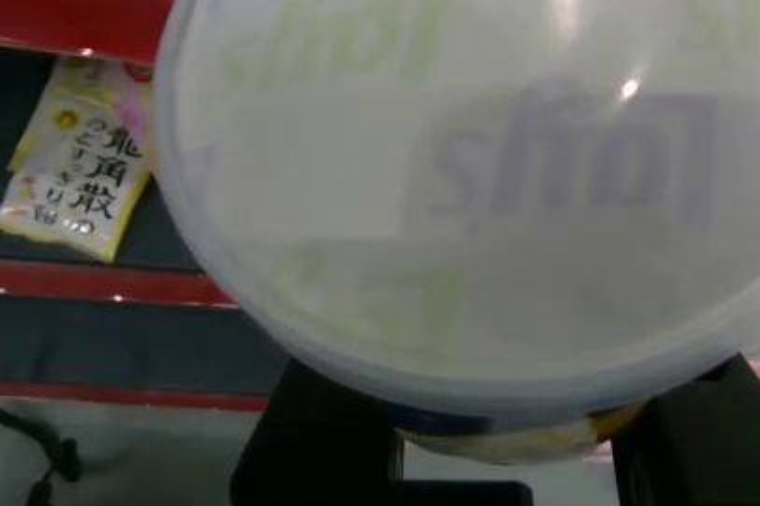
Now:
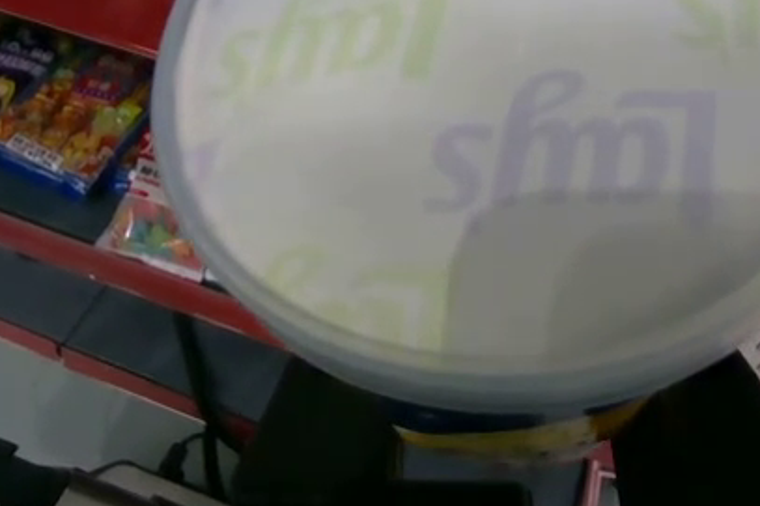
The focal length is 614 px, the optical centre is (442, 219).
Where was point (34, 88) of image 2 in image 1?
out of view
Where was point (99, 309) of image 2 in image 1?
out of view
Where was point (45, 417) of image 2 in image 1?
out of view
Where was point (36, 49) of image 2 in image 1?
out of view
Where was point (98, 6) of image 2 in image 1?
out of view
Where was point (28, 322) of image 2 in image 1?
out of view
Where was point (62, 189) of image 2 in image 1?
out of view
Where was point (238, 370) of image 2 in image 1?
out of view
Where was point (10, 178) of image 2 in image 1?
out of view
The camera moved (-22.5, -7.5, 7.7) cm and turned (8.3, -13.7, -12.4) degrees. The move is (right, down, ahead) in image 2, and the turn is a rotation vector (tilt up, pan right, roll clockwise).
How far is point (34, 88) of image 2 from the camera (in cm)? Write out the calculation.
Match in image 1: out of view, so can't triangulate
Estimated depth ≈ 74.9 cm
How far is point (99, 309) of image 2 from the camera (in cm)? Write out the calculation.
Match in image 1: out of view, so can't triangulate
Estimated depth ≈ 105.6 cm
